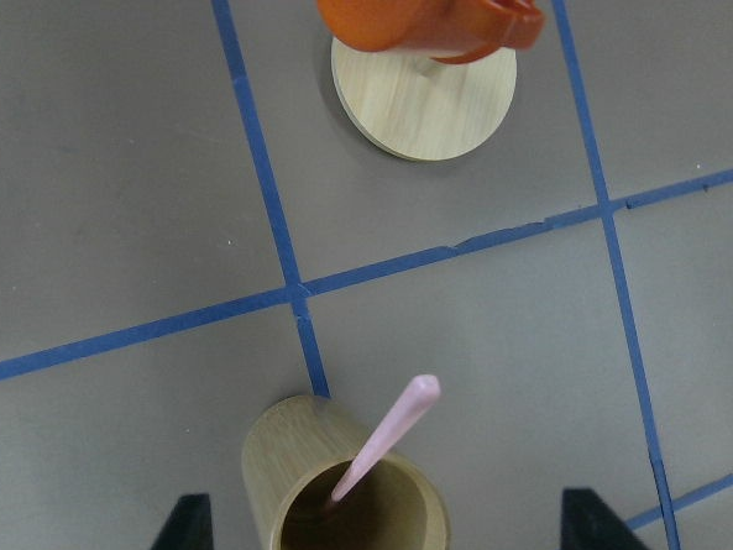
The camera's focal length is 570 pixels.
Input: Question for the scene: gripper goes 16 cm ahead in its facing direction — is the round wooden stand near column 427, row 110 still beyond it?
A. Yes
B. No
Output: A. Yes
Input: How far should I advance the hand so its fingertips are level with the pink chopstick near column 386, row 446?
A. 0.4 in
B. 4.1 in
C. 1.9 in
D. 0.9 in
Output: C. 1.9 in
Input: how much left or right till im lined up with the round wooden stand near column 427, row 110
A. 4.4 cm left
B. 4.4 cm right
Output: B. 4.4 cm right
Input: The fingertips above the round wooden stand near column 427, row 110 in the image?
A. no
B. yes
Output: A. no
